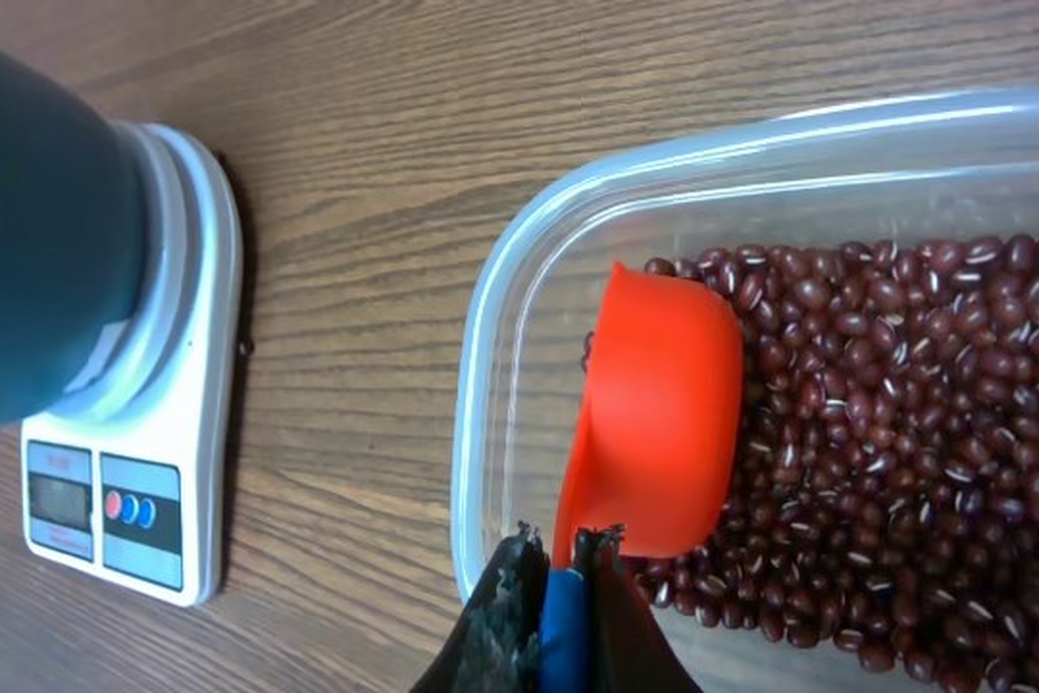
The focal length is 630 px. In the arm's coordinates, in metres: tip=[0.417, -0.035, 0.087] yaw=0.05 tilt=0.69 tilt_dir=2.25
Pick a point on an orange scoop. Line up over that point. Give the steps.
Orange scoop: at (660, 403)
Where the gripper would land: (642, 539)
Error right in the picture ≈ 0.006 m
Error up in the picture ≈ 0.027 m
Picture right, in the arm's axes = (cos(yaw), sin(yaw)) = (cos(0.05), sin(0.05)) = (0.999, 0.050)
Picture up, in the arm's axes = (-sin(yaw), cos(yaw)) = (-0.050, 0.999)
Move = error right × picture right + error up × picture up = 0.006 × (0.999, 0.050) + 0.027 × (-0.050, 0.999) = (0.005, 0.027) m
New position = tip + move = (0.417, -0.035) + (0.005, 0.027) = (0.422, -0.008) m
Length of the move = √(0.005² + 0.027²) = 0.027 m
Lined up before the move (within 0.02 m)? 0.027 ≥ 0.02, so no
